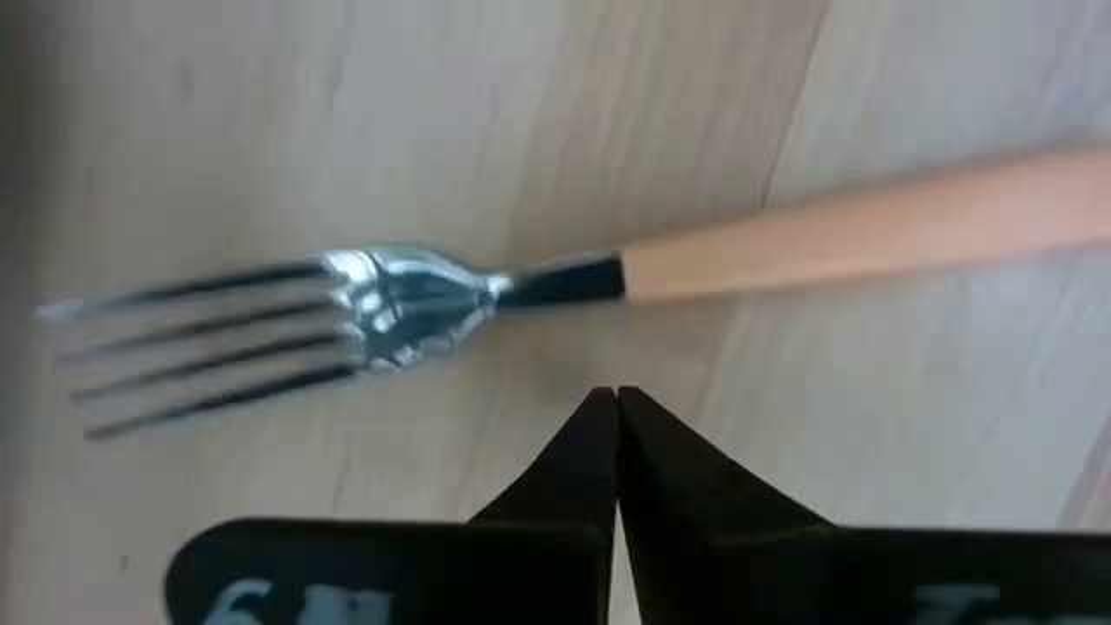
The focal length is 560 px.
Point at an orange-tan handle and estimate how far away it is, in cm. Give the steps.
Location: (990, 210)
Edges: (863, 194), (875, 274)
Size in the image = √((875 - 863)² + (274 - 194)²) = 81 px
True size ≈ 1.4 cm
Distance from the camera = focal length · true size / size in the image = 560 · 1.4 / 81 = 9.7 cm
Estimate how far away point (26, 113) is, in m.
0.089
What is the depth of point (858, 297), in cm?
10.7
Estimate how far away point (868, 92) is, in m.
0.102
